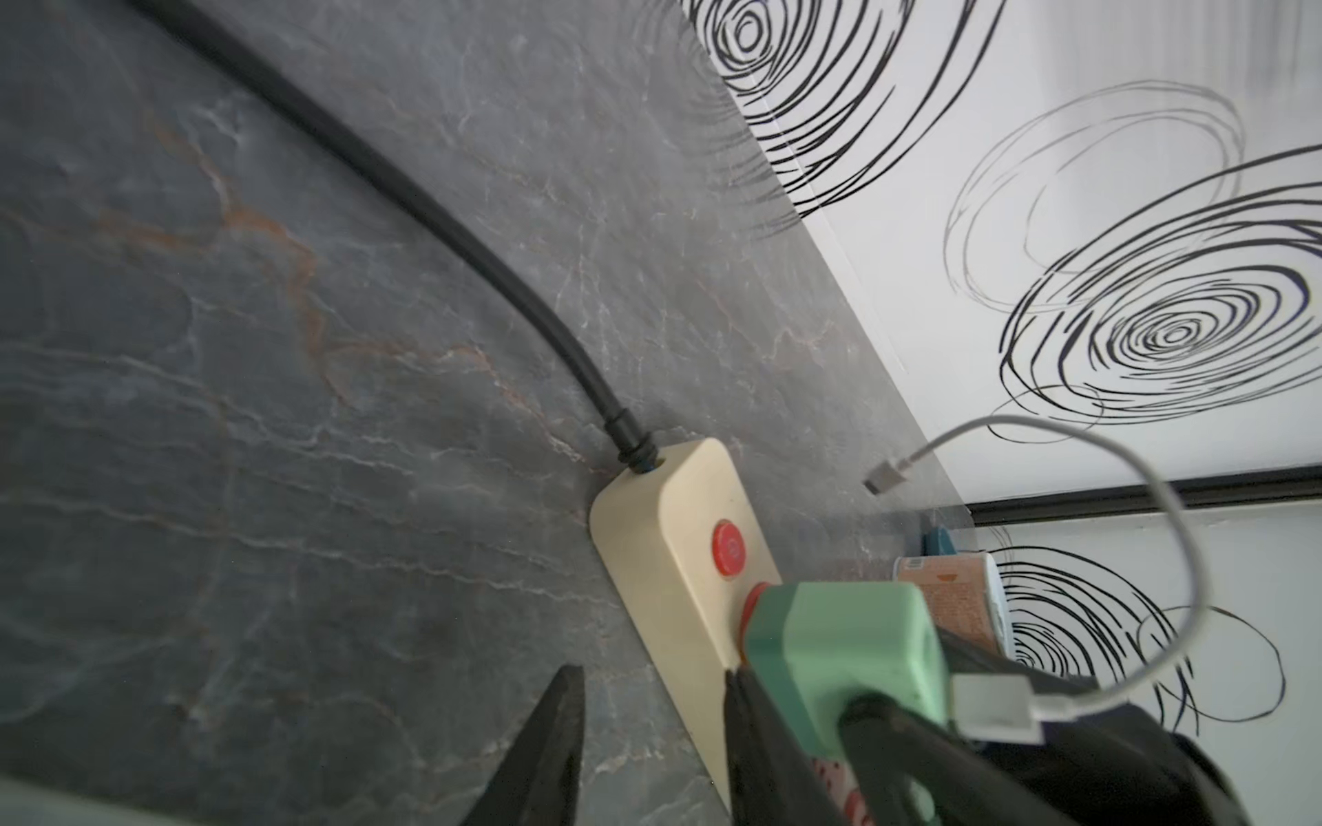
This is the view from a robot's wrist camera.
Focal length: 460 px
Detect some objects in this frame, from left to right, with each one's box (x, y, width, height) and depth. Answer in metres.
- white power strip: [589, 438, 192, 369]; 0.129 m
- green power adapter: [742, 582, 207, 179]; 0.117 m

